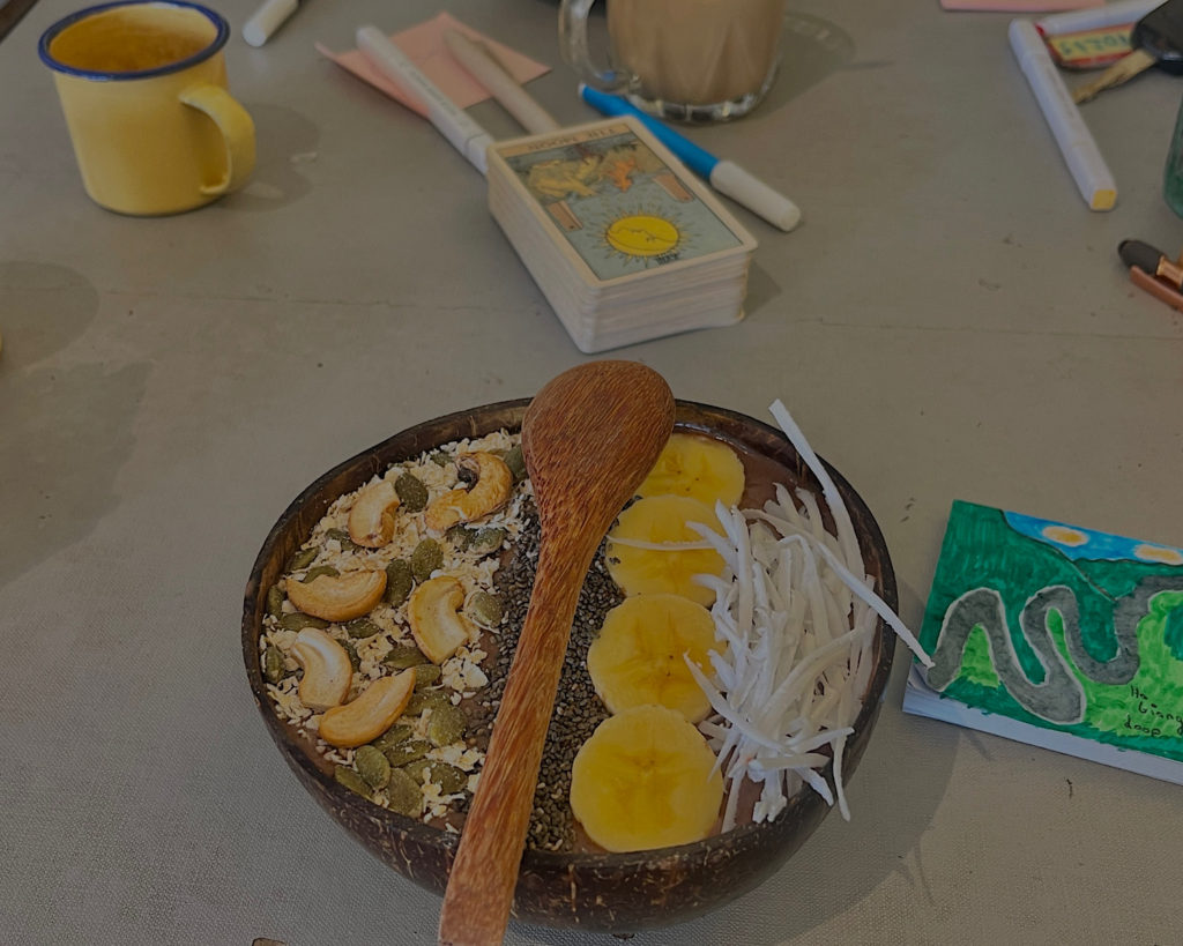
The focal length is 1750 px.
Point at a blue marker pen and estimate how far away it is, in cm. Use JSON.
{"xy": [705, 163], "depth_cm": 66.8}
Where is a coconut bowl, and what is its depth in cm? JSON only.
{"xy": [574, 873], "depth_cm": 39.4}
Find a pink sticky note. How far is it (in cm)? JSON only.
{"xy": [437, 62], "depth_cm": 74.0}
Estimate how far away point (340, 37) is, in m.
0.76
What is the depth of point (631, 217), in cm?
60.4
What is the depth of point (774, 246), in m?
0.65
